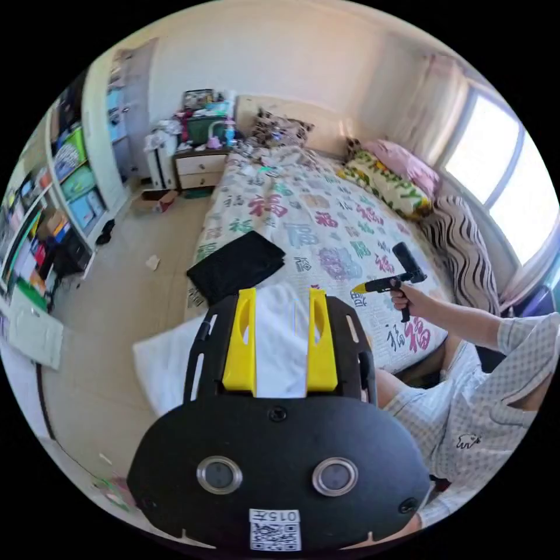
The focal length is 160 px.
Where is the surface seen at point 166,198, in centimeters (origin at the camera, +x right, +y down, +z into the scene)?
(-111.6, -82.4, 118.2)

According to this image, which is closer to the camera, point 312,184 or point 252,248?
point 252,248

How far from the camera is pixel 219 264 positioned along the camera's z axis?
50.1cm

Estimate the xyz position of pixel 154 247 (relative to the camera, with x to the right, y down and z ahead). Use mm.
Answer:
(-1056, -312, 1060)

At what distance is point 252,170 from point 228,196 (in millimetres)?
393

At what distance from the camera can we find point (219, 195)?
784 millimetres

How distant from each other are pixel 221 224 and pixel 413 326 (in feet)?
3.027

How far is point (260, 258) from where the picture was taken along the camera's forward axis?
544mm

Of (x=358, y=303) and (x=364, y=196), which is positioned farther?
(x=364, y=196)

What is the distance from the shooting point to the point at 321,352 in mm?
74

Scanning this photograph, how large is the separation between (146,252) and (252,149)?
1.256 meters

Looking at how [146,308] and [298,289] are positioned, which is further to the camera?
[146,308]

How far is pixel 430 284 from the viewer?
698 millimetres

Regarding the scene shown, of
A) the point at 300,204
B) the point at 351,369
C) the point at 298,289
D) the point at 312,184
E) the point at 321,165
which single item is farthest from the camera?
the point at 321,165

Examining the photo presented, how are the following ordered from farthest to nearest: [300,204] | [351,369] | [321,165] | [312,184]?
[321,165] > [312,184] > [300,204] > [351,369]

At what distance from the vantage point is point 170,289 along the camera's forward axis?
0.933 m

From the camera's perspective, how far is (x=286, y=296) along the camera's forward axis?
0.515 meters

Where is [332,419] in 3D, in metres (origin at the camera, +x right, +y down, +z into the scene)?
(0.016, 0.045, 0.043)

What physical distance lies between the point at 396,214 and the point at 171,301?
1.763 meters

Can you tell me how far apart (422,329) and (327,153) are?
205.2cm

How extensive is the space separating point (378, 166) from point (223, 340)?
5.921 feet

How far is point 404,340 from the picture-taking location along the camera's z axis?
19.76 inches

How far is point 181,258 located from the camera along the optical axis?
1.057 metres
